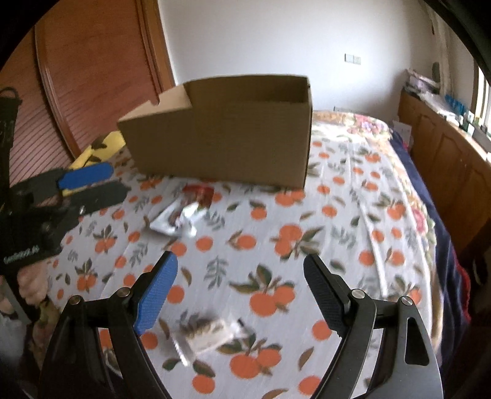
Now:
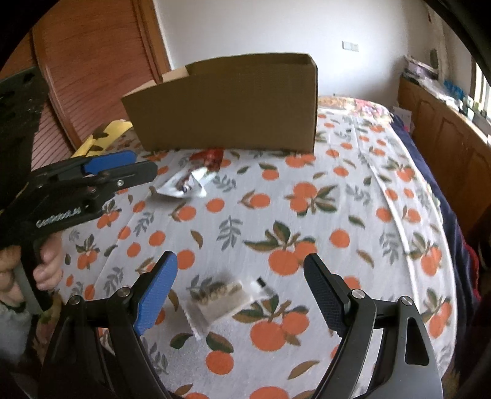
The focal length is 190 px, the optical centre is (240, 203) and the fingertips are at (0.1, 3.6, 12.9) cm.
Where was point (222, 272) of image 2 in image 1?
[207, 309]
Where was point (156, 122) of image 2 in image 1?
[150, 148]
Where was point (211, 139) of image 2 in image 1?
[205, 169]
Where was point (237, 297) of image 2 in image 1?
[220, 334]
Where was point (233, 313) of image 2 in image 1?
[215, 346]
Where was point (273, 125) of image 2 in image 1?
[265, 162]
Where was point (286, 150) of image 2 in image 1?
[277, 186]
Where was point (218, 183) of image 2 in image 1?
[208, 220]
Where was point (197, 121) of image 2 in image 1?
[190, 152]
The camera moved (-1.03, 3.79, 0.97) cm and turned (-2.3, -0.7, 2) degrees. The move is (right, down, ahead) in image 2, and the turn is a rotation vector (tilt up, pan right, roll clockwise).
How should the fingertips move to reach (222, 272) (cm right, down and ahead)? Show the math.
Match in image 1: (207, 309)
Lens distortion: too large to triangulate
Estimated depth ≈ 15.5 cm
Right of the camera ≈ -1.6 cm
Down from the camera ≈ 5.9 cm
Offset = (right, down, depth) − fingertips = (-1.6, 5.9, 15.5) − (0.1, 3.6, 12.9) = (-1.7, 2.3, 2.6) cm
Between the fingers? no
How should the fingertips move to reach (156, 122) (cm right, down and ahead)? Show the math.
Match in image 1: (150, 148)
Lens distortion: too large to triangulate
Estimated depth ≈ 26.6 cm
Right of the camera ≈ -13.7 cm
Down from the camera ≈ -13.2 cm
Offset = (right, down, depth) − fingertips = (-13.7, -13.2, 26.6) − (0.1, 3.6, 12.9) = (-13.8, -16.8, 13.7) cm
Between the fingers? no
